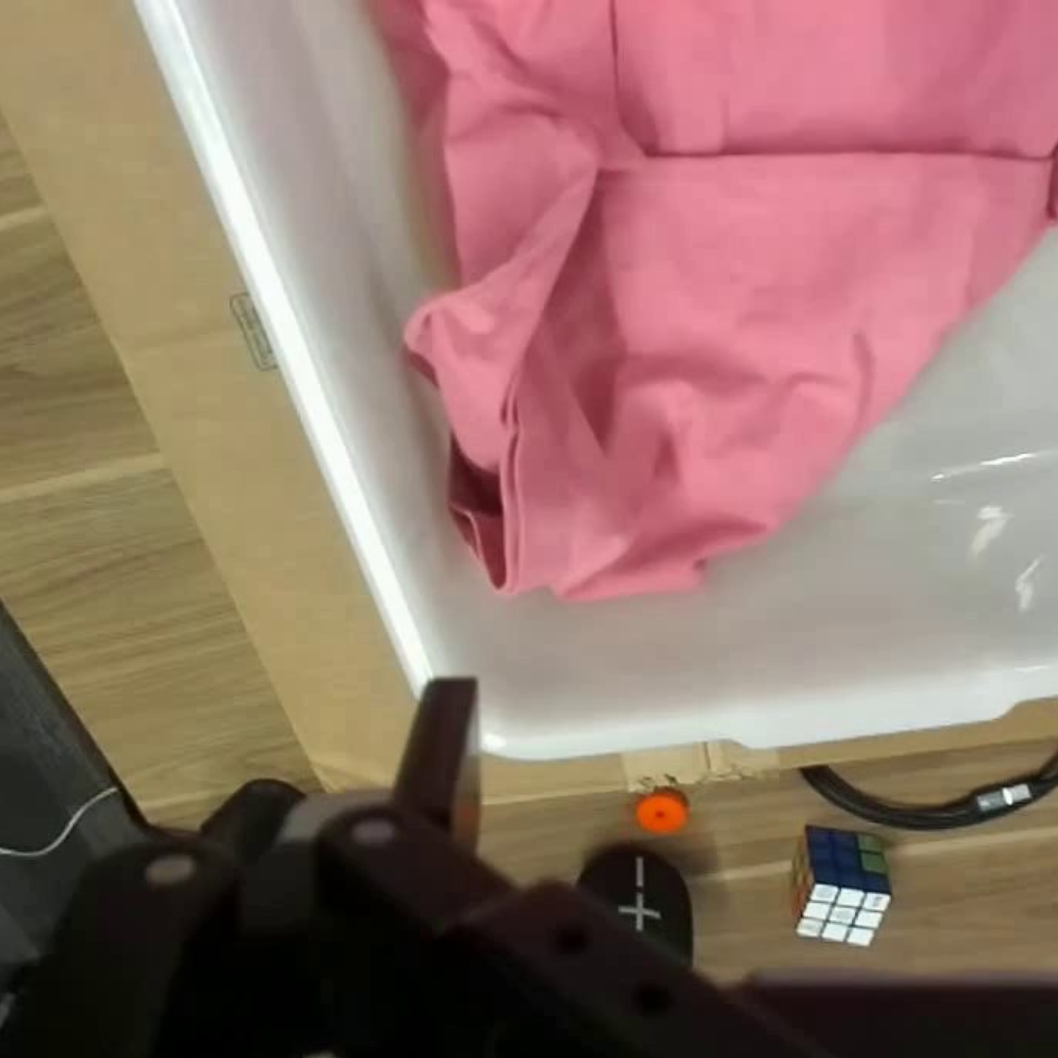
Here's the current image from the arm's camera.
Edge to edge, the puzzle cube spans 6.9 cm.
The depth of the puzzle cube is 84.5 cm.
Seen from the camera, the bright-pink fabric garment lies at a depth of 33.3 cm.
